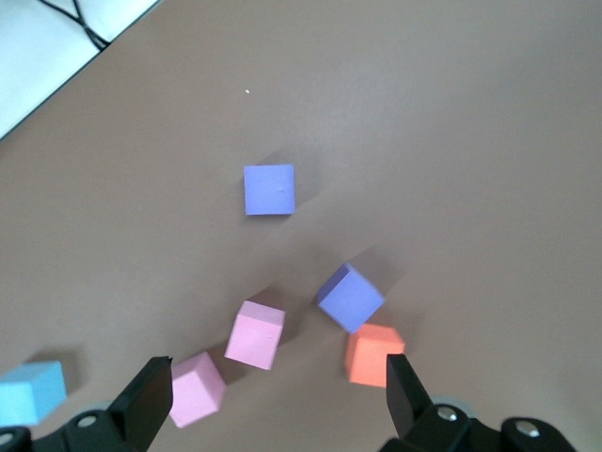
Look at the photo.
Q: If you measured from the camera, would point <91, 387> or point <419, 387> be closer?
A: point <419, 387>
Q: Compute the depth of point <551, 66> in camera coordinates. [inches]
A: 19.0
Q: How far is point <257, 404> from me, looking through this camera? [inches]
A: 21.4
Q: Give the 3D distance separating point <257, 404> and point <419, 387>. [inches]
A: 19.2
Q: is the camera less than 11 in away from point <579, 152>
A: no
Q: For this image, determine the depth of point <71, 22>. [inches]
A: 18.9
